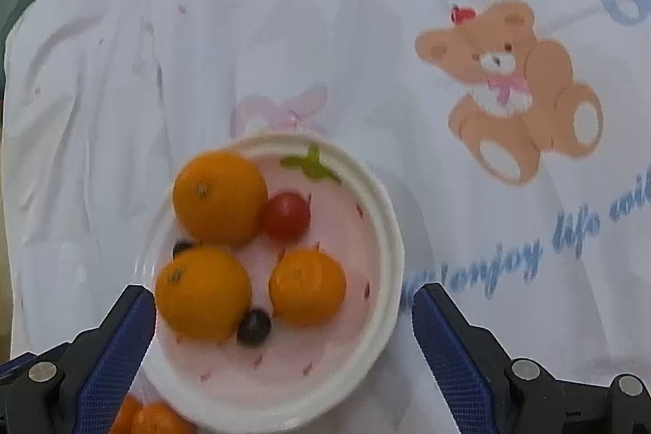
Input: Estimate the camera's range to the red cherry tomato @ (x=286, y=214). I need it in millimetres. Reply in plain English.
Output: 245 mm or so.
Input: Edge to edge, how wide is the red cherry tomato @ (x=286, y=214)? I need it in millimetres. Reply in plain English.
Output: Approximately 30 mm.
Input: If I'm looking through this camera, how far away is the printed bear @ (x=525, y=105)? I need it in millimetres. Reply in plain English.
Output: I'd estimate 210 mm.
